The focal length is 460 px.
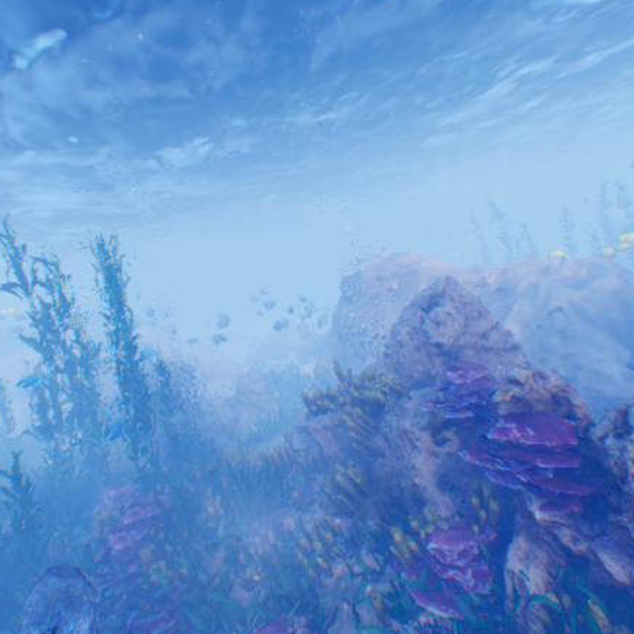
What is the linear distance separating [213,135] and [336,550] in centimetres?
1783

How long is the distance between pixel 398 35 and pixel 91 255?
150 ft

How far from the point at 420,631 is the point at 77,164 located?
2146 cm

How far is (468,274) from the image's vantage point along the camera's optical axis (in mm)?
18861

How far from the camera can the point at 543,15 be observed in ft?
52.1

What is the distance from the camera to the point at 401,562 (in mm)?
7520

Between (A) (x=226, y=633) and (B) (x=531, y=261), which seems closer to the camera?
(A) (x=226, y=633)

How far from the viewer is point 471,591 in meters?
6.84

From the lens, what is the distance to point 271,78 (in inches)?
624

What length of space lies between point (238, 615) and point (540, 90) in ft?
90.8

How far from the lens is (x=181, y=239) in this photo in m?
53.3

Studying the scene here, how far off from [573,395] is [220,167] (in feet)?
76.9

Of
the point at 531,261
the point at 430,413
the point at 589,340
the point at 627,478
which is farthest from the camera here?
the point at 531,261

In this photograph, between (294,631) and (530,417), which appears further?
(294,631)

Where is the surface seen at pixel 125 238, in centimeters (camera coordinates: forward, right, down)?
(4350, -1896, -790)

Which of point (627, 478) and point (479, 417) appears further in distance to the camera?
point (479, 417)

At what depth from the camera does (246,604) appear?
838 centimetres

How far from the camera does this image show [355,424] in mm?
9636

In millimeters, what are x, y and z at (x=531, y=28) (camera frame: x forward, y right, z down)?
(16741, 7946, -10806)

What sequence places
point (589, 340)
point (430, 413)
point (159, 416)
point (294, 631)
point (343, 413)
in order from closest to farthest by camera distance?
1. point (294, 631)
2. point (430, 413)
3. point (343, 413)
4. point (589, 340)
5. point (159, 416)

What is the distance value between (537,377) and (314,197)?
3948 centimetres

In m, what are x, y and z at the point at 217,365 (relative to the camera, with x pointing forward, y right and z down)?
(34.30, -7.44, 3.36)

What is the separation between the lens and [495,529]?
728 cm
